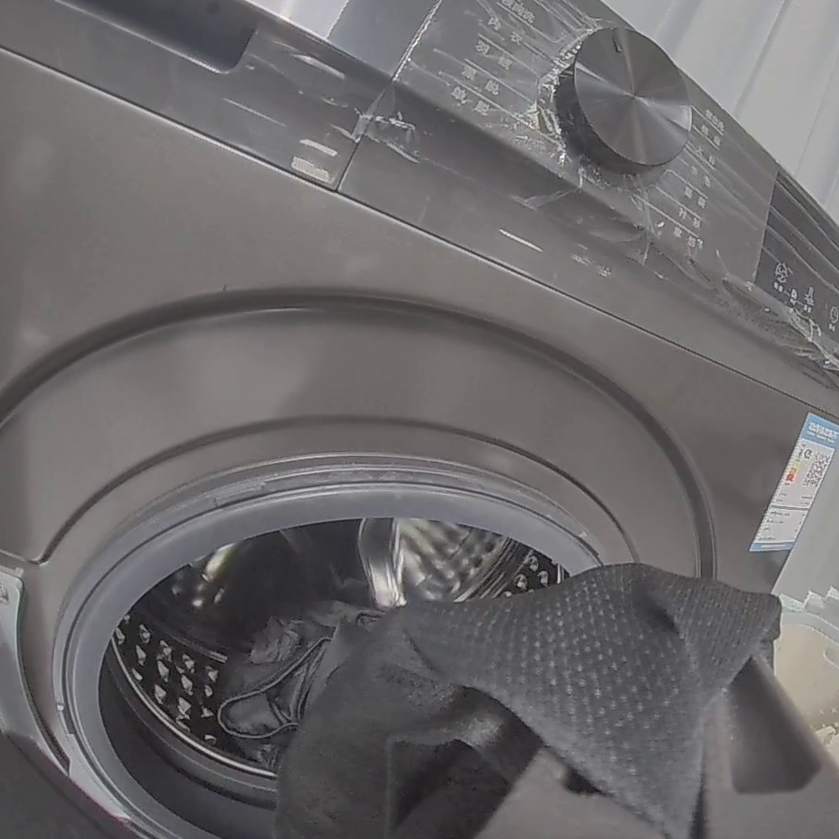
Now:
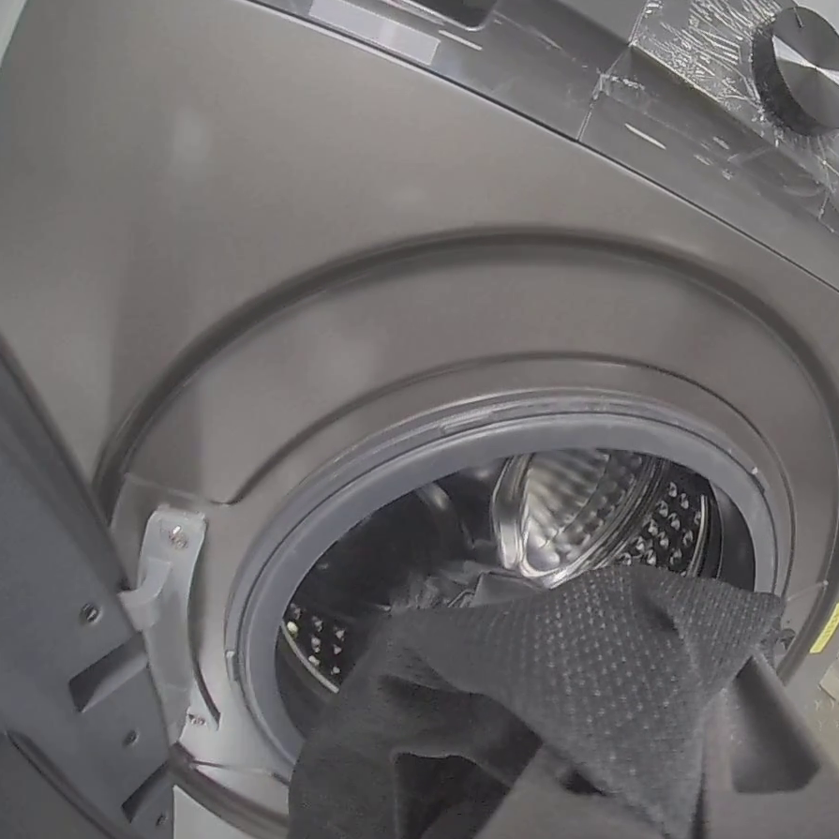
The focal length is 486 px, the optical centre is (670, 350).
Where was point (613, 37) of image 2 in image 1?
[373, 73]
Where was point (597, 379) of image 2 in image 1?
[385, 444]
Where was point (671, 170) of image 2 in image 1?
[451, 218]
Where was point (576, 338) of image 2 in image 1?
[355, 402]
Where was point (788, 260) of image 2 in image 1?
[606, 311]
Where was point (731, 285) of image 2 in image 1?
[535, 341]
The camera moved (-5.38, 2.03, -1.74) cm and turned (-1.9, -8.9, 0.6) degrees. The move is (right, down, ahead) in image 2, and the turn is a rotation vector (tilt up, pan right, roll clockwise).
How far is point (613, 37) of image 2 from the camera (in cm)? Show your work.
In image 1: (373, 73)
Lens distortion: too large to triangulate
Estimated depth ≈ 15.6 cm
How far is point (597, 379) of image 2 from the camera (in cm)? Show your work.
In image 1: (385, 444)
Lens distortion: too large to triangulate
Estimated depth ≈ 21.2 cm
